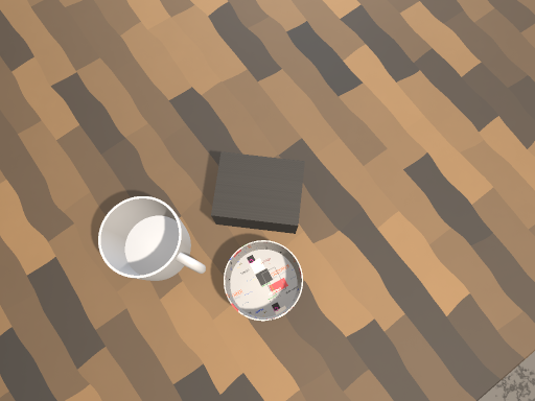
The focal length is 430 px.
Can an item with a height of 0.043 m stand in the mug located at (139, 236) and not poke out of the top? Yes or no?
yes
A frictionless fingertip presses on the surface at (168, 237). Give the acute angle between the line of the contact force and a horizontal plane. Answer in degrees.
90
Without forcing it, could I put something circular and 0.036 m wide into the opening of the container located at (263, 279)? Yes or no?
yes
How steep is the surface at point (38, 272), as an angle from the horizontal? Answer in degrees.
0
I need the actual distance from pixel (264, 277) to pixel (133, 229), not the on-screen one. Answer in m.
0.161
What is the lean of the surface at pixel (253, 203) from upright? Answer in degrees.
90
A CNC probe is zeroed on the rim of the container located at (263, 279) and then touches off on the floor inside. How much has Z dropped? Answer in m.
0.042
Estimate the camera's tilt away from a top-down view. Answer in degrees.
15
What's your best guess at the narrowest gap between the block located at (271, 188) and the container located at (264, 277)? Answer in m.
0.020
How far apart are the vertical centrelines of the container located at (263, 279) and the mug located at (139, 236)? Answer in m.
0.128
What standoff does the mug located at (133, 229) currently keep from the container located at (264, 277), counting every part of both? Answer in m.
0.021
